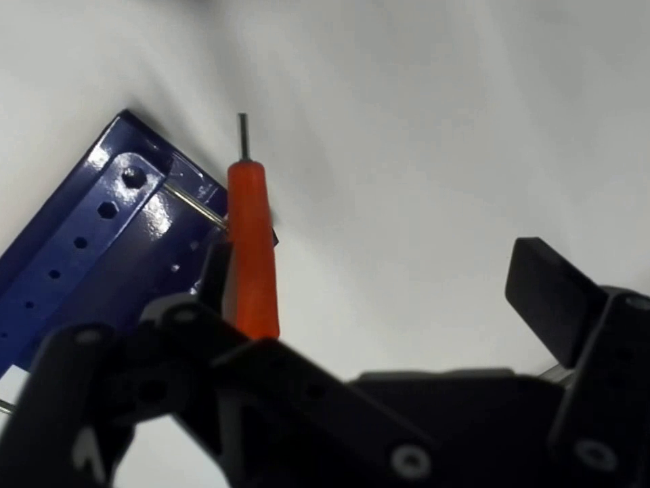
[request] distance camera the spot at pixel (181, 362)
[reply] 9.9 cm
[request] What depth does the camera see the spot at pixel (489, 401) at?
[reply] 8.9 cm
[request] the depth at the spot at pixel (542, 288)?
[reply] 14.3 cm
